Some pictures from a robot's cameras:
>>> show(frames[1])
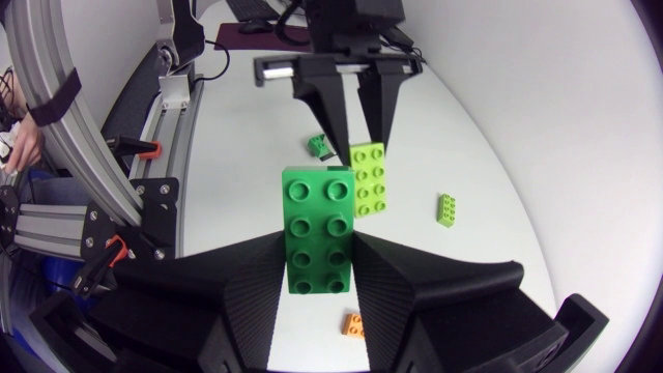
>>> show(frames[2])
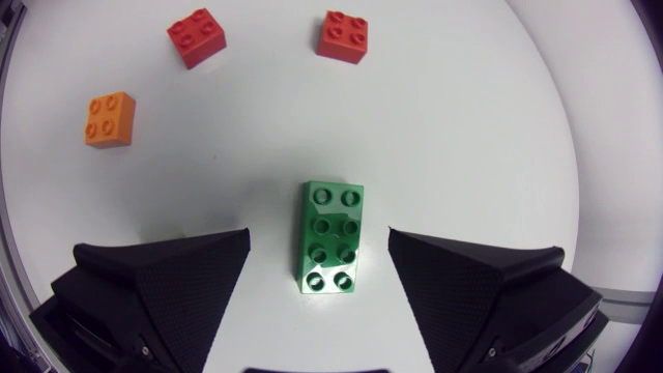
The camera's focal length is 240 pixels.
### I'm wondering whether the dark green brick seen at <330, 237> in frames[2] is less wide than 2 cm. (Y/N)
N.

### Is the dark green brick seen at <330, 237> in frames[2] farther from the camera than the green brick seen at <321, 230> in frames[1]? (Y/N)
Y.

